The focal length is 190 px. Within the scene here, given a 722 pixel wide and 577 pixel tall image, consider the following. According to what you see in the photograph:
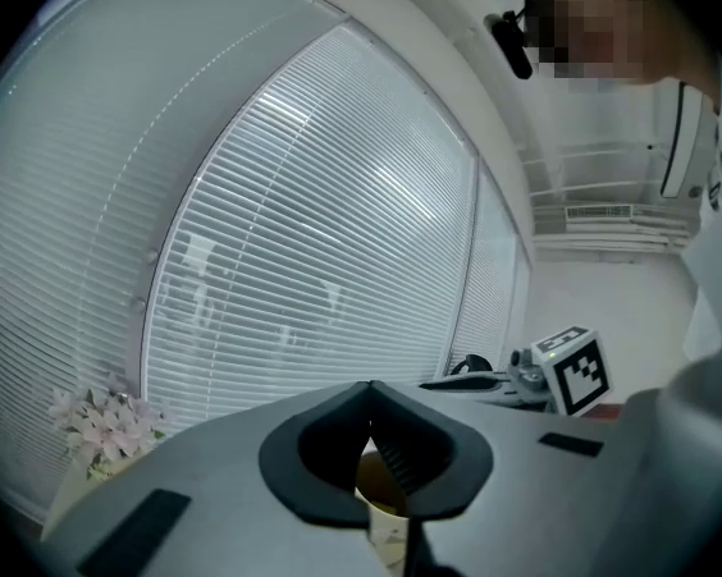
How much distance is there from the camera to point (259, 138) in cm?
38.4

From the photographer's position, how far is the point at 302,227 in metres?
0.47

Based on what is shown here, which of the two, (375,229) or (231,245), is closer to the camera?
(231,245)

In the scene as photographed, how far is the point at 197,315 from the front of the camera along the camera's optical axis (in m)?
0.35

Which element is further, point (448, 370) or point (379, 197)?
point (448, 370)

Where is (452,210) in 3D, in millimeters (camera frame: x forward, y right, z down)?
(850, 443, -386)

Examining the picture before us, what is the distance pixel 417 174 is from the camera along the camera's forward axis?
70.4 centimetres

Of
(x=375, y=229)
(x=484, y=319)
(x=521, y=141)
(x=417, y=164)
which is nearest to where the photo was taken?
(x=375, y=229)

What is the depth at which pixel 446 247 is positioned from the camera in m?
0.82

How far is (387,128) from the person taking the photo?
0.61 metres

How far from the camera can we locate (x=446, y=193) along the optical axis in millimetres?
817

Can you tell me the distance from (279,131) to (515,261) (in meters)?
2.09

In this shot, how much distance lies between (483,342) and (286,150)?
1446 millimetres

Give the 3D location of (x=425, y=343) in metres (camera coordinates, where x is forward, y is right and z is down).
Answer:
(0.779, 0.276, 0.236)

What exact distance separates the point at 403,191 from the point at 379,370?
656 millimetres

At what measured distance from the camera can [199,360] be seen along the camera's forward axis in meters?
0.34

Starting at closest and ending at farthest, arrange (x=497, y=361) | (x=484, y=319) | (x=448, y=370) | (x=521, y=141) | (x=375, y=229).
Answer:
(x=375, y=229)
(x=448, y=370)
(x=484, y=319)
(x=497, y=361)
(x=521, y=141)

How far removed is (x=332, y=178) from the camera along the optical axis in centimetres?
50.6

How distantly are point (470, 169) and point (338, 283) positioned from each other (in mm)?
1108

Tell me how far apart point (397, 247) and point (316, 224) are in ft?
0.96

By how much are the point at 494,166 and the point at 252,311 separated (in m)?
1.80

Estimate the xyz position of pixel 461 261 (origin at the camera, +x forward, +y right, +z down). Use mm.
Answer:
(910, 512, -141)

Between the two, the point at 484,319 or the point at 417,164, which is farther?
the point at 484,319
